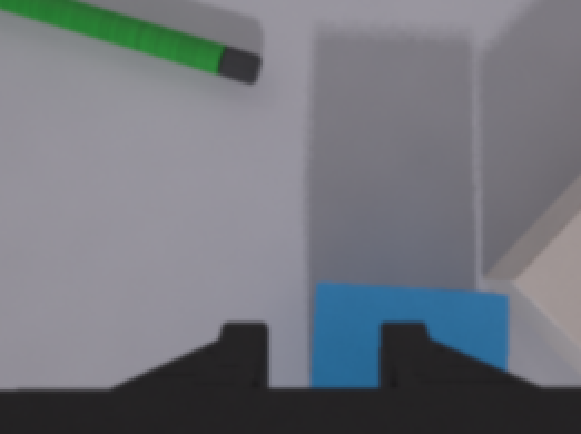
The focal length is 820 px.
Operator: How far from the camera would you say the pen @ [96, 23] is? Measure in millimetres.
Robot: 229
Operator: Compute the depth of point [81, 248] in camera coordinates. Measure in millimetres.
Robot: 234
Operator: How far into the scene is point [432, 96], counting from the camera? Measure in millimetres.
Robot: 231
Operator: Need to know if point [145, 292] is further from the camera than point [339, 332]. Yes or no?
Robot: yes
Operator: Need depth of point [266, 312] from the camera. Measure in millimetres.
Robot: 230
